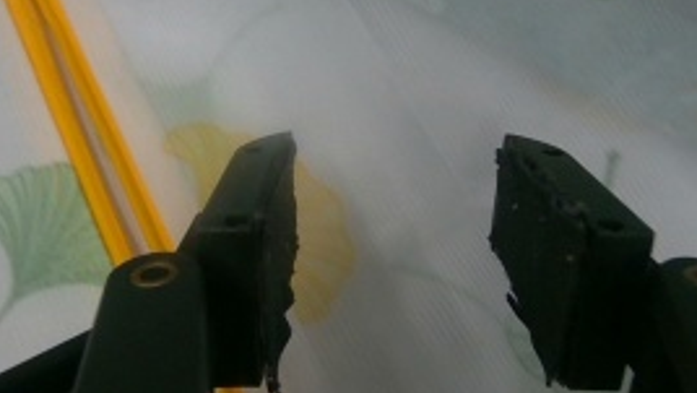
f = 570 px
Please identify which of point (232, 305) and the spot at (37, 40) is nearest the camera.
It looks like point (232, 305) is nearer.
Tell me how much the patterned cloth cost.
Can't tell from the photo.
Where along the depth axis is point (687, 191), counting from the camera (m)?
Around 0.149 m.
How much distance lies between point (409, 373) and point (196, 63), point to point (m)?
0.099 m
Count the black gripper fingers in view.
Two.
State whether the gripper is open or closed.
The gripper is open.
